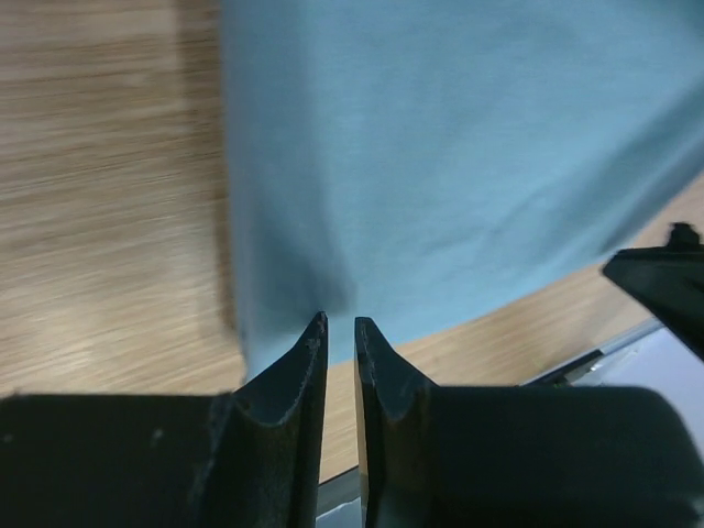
[request] Find the distance between the surface at (446, 117) and the surface at (305, 292). Measure in cm. Digits only.
[reply] 7.7
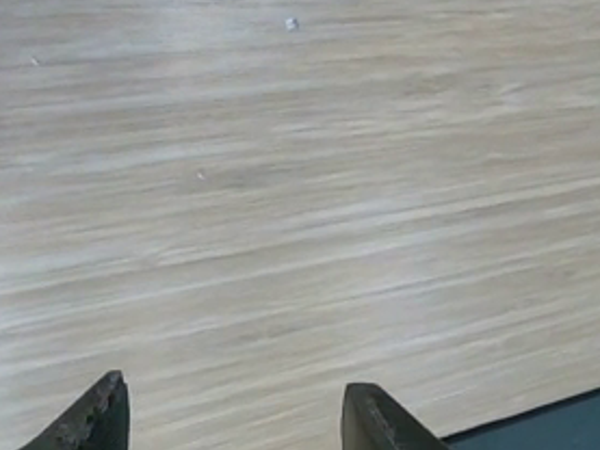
[request] Find the distance between the surface at (16, 321) and the surface at (544, 5). Measure in cm. Digits only.
[reply] 16.3
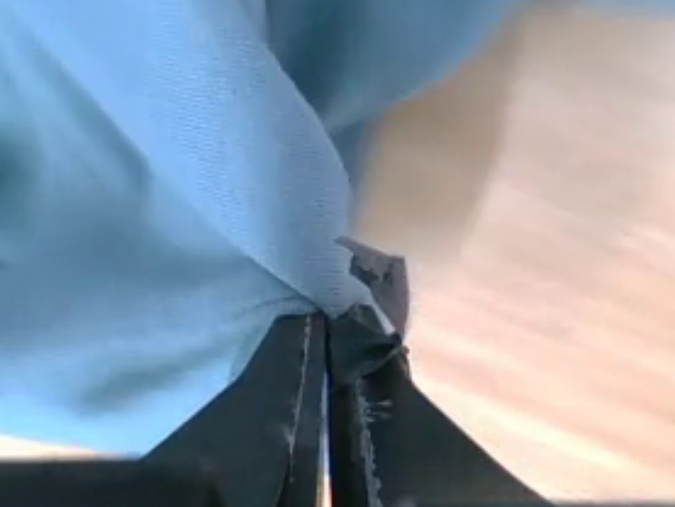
[request] Find the distance between the surface at (581, 71) and the surface at (520, 364). Measure in cm. Digits only.
[reply] 8.3
